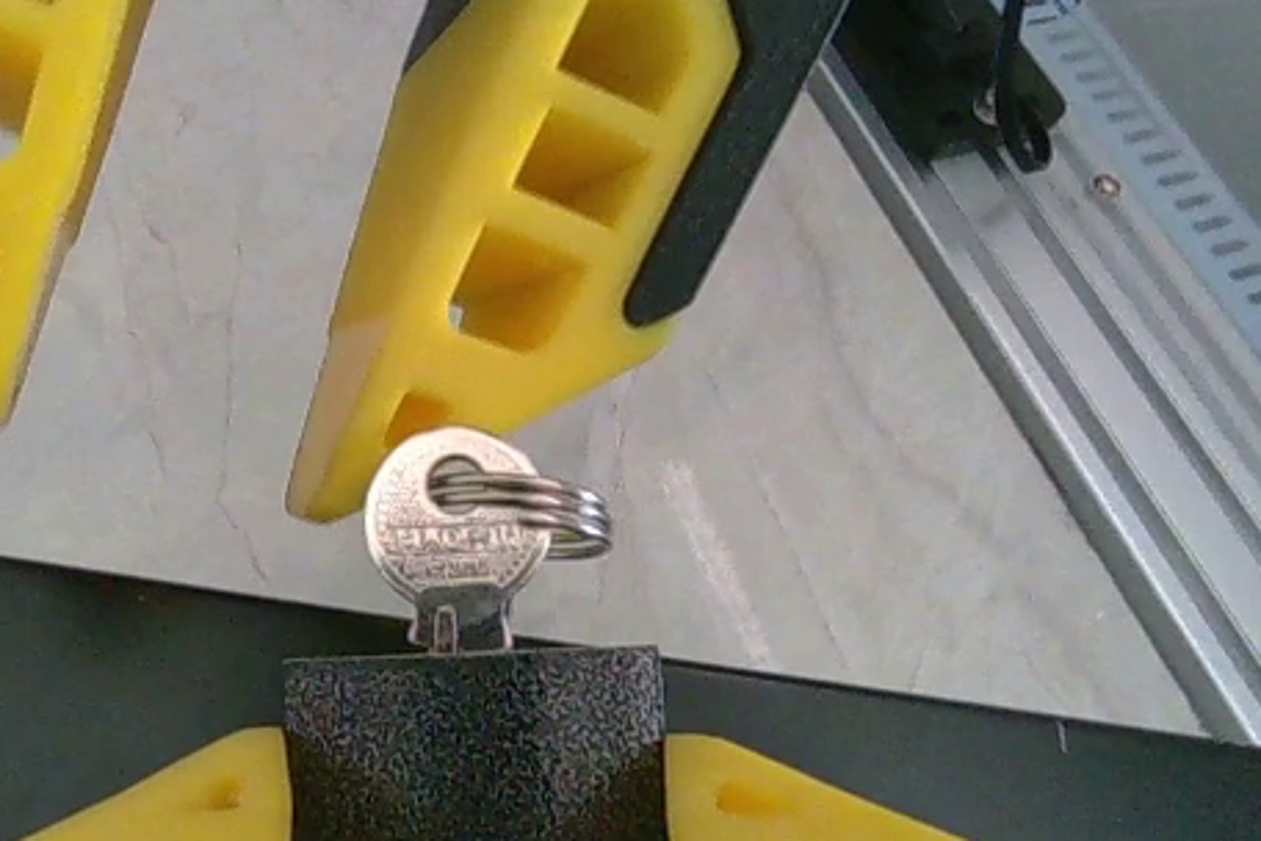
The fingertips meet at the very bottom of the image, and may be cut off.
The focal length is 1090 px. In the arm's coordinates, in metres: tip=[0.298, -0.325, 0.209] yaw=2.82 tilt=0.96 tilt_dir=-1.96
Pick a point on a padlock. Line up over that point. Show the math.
Padlock: pixel (477, 836)
Spot straight below the gripper: (485, 807)
Error right in the picture ≈ -0.002 m
Error up in the picture ≈ -0.004 m
Picture right, in the arm's axes = (cos(yaw), sin(yaw)) = (cos(2.82), sin(2.82)) = (-0.949, 0.316)
Picture up, in the arm's axes = (-sin(yaw), cos(yaw)) = (-0.316, -0.949)
Move = error right · picture right + error up · picture up = -0.002 · (-0.949, 0.316) + (-0.004) · (-0.316, -0.949) = (0.003, 0.003) m
New position = tip + move = (0.298, -0.325) + (0.003, 0.003) = (0.301, -0.322) m
Length of the move = √(0.003² + 0.003²) = 0.004 m
Lined up already (within 0.02 m)? 0.004 < 0.02, so yes
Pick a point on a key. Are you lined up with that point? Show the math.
Key: pixel (454, 527)
Spot straight below the gripper: (485, 807)
Error right in the picture ≈ -0.003 m
Error up in the picture ≈ 0.022 m
Picture right, in the arm's axes = (cos(yaw), sin(yaw)) = (cos(2.82), sin(2.82)) = (-0.949, 0.316)
Picture up, in the arm's axes = (-sin(yaw), cos(yaw)) = (-0.316, -0.949)
Move = error right · picture right + error up · picture up = -0.003 · (-0.949, 0.316) + 0.022 · (-0.316, -0.949) = (-0.004, -0.022) m
New position = tip + move = (0.298, -0.325) + (-0.004, -0.022) = (0.294, -0.347) m
Length of the move = √((-0.004)² + (-0.022)²) = 0.022 m
Lined up (within 0.02 m)? 0.022 ≥ 0.02, so no
